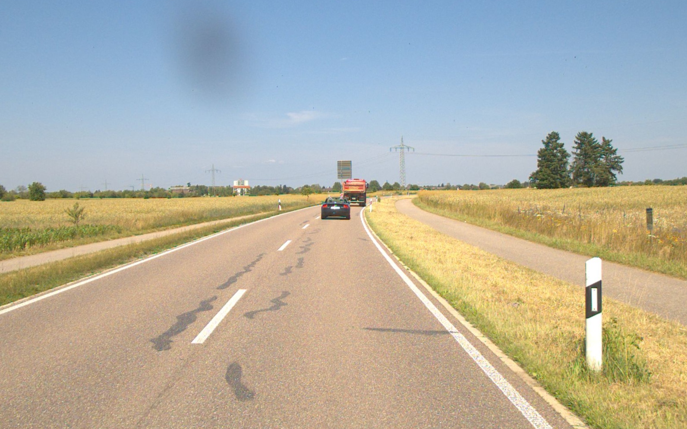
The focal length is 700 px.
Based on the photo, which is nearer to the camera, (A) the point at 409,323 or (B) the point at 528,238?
(A) the point at 409,323

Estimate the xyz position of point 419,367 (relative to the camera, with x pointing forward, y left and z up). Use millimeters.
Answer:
(6279, -676, -1306)

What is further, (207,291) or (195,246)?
(195,246)

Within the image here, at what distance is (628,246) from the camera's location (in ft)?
70.5

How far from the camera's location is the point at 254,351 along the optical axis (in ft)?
22.5

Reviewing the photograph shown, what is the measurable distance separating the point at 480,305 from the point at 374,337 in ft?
7.59

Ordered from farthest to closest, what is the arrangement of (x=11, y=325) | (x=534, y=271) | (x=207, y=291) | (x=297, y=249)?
(x=297, y=249) → (x=534, y=271) → (x=207, y=291) → (x=11, y=325)

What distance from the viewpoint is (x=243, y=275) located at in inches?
518

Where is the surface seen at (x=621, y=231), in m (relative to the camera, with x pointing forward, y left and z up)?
(22.19, -8.81, -0.50)

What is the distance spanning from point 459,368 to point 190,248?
550 inches

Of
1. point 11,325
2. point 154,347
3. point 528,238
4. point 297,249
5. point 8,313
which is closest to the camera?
point 154,347

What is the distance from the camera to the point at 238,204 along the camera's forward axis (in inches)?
3090

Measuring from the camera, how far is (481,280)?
41.0ft

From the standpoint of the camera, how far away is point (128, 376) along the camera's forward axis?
19.5 feet

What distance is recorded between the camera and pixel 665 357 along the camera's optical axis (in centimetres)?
690

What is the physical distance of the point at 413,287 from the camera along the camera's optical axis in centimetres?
1186

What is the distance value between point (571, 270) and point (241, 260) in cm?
801

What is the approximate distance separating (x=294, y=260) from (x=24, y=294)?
687cm

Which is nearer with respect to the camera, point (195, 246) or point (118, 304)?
point (118, 304)

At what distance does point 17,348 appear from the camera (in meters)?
6.90

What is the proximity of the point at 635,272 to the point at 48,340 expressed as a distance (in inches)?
533

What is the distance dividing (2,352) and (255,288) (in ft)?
16.3

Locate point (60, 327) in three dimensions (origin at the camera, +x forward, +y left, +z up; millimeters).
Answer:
(8016, 3255, -1233)
